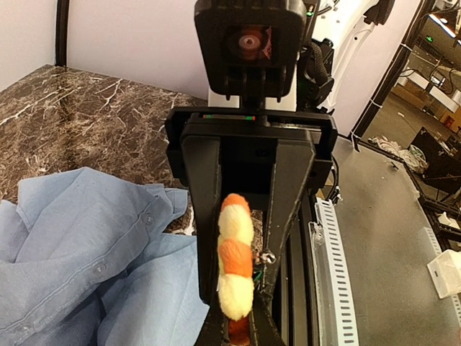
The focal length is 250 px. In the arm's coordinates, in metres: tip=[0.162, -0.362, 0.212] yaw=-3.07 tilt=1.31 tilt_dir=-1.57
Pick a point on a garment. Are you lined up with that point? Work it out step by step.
Garment: pixel (94, 275)
Going straight down, the gripper lands at: (232, 302)
Gap right in the image ≈ -0.090 m
Gap up in the image ≈ 0.042 m
Image right, in the arm's axes = (cos(yaw), sin(yaw)) = (cos(-3.07), sin(-3.07)) = (-0.997, -0.072)
Image up, in the arm's axes = (-sin(yaw), cos(yaw)) = (0.072, -0.997)
Move = gap right * image right + gap up * image up = -0.090 * (-0.997, -0.072) + 0.042 * (0.072, -0.997) = (0.093, -0.035) m
Target = tip + move = (0.162, -0.362) + (0.093, -0.035) = (0.255, -0.397) m
Distance to move = sqrt(0.093^2 + (-0.035)^2) = 0.099 m
Lined up (within 0.02 m)? 0.099 >= 0.02, so no
